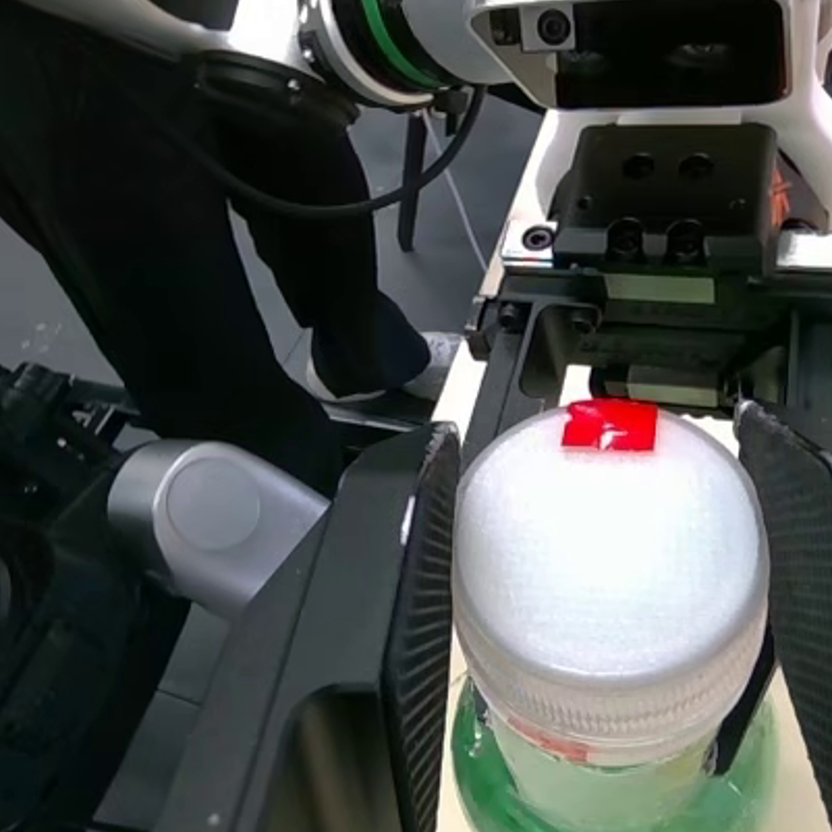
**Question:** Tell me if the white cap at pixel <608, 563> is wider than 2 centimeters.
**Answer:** yes

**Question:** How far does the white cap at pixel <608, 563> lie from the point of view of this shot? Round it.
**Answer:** ~9 centimeters

